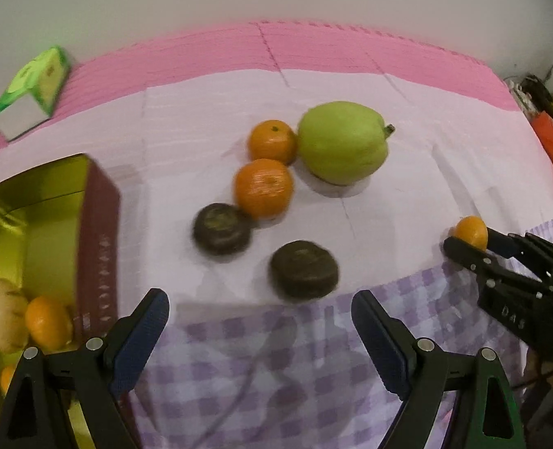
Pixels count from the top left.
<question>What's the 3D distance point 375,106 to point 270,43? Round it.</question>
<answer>About 6 in</answer>
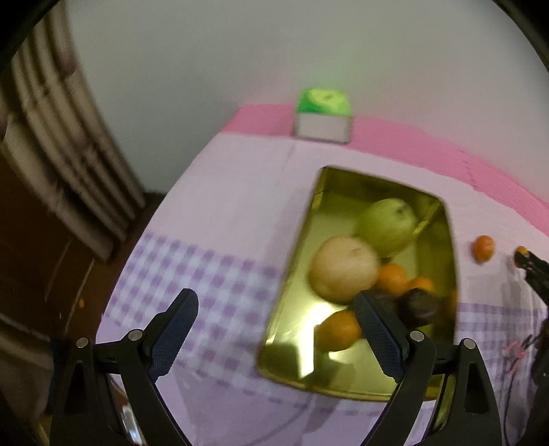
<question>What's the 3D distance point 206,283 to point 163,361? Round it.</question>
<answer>About 6 in</answer>
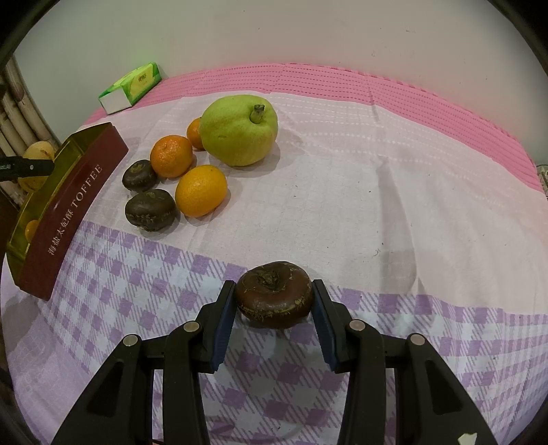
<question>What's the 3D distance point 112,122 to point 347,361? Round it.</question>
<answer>About 20 in</answer>
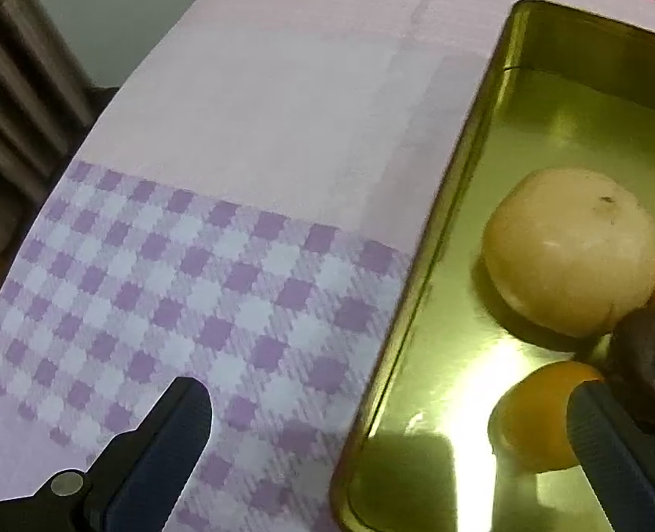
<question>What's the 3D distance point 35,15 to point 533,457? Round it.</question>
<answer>About 41 in</answer>
